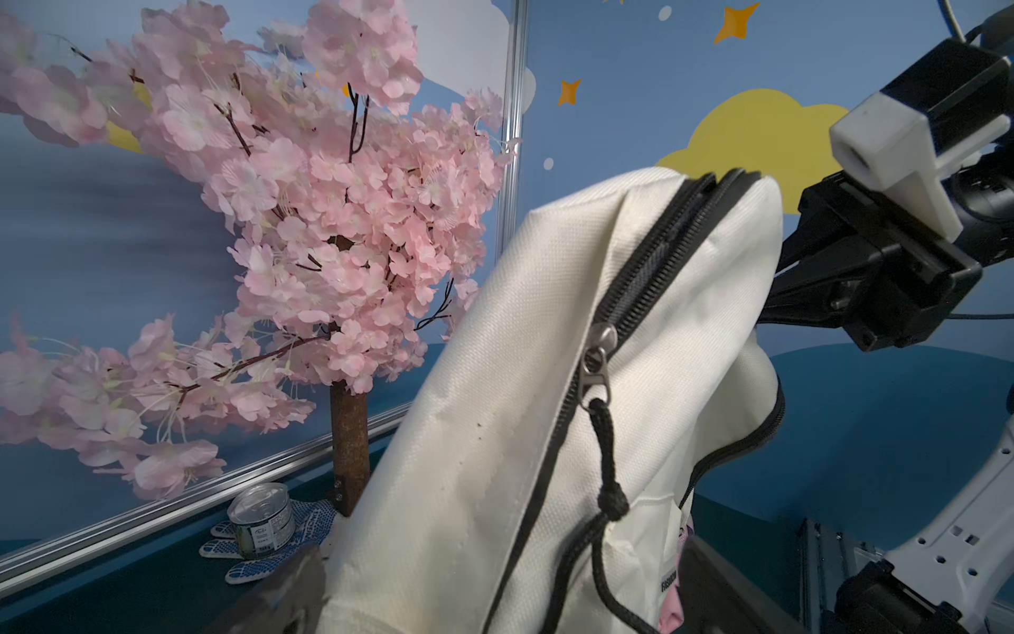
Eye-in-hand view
A ruler laid along the tin can seen at <262, 520> would read about 89 millimeters.
In terms of distance to the camera, between the blue-dotted glove seen at <311, 513> and the backpack seen at <649, 322> the larger belongs to the blue-dotted glove.
The camera is separated from the tin can seen at <262, 520> by 455 millimeters.
The tin can seen at <262, 520> and the black zipper seen at <705, 199> are 570 millimeters apart.
